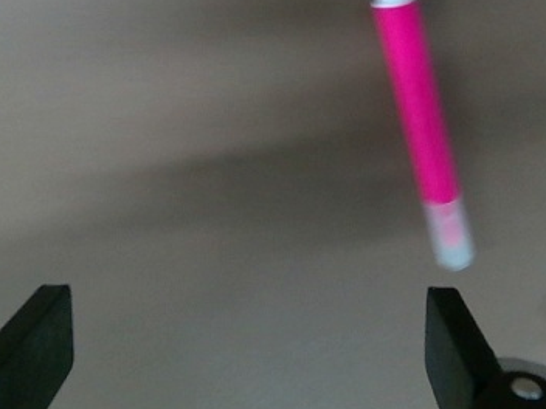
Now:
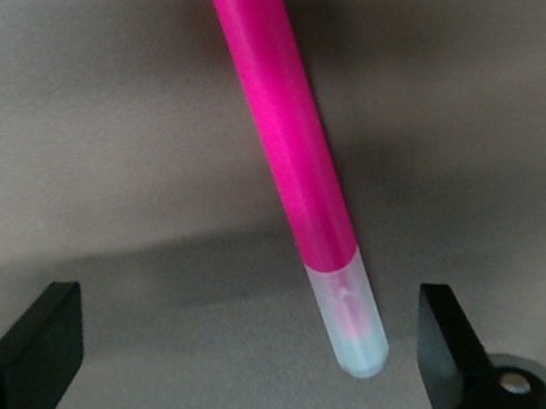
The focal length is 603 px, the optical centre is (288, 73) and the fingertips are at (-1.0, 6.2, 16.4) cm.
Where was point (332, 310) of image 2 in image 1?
[438, 228]
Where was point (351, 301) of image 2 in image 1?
[453, 222]
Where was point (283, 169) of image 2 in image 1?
[417, 142]
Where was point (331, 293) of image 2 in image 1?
[438, 217]
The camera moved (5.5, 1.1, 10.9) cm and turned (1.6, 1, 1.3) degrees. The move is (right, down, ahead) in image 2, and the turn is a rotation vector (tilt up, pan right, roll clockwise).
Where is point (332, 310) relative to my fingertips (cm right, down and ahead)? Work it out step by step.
Match in image 1: (438, 228)
Lens distortion: small
With the camera's turn undone = (438, 228) rotated by (-1.6, -1, -1.3) degrees = (432, 242)
Shift in x = 432 - 332 = 100 px
Pixels from centre = 432 - 288 = 144 px
Depth = (focal length * move right - pixels from centre * move ahead) / shift = (603 * 5.5 - 144 * 10.9) / 100 = (3316.5 - 1569.6) / 100 = 1746.9 / 100 = 17.5 cm
Right of the camera = (x - centre x) * depth / focal length = (332 - 288) * 17.5 / 603 = 1.3 cm
Down from the camera = (y - centre y) * depth / focal length = (310 - 73) * 17.5 / 603 = 6.9 cm
Offset = (right, down, depth) - fingertips = (1.3, 6.9, 17.5) - (-1.0, 6.2, 16.4) = (2.3, 0.7, 1.1) cm
Between the fingers? maybe
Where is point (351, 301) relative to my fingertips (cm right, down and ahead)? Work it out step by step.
Match in image 1: (453, 222)
Lens distortion: small
With the camera's turn undone = (453, 222) rotated by (-1.6, -1, -1.3) degrees = (446, 236)
Shift in x = 446 - 351 = 95 px
Pixels from centre = 446 - 288 = 158 px
Depth = (focal length * move right - pixels from centre * move ahead) / shift = (603 * 5.5 - 158 * 10.9) / 95 = (3316.5 - 1722.2) / 95 = 1594.3 / 95 = 16.8 cm
Right of the camera = (x - centre x) * depth / focal length = (351 - 288) * 16.8 / 603 = 1.8 cm
Down from the camera = (y - centre y) * depth / focal length = (301 - 73) * 16.8 / 603 = 6.4 cm
Offset = (right, down, depth) - fingertips = (1.8, 6.4, 16.8) - (-1.0, 6.2, 16.4) = (2.8, 0.2, 0.4) cm
Between the fingers? maybe
